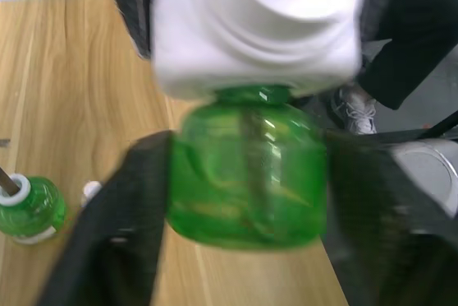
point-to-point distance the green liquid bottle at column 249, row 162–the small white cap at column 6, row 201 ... 210 mm
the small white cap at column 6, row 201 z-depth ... 217 mm
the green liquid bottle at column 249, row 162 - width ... 40 mm
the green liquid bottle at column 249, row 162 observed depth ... 77 mm
